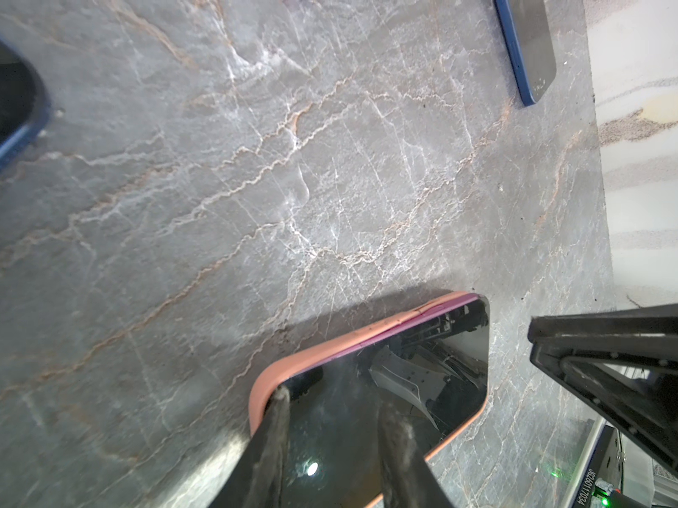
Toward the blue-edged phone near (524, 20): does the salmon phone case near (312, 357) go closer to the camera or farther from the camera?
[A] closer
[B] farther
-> B
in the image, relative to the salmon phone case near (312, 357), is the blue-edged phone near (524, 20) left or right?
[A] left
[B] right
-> B
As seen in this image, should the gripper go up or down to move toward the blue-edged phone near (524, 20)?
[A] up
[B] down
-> A
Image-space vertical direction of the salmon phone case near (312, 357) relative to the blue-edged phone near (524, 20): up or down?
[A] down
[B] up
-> A
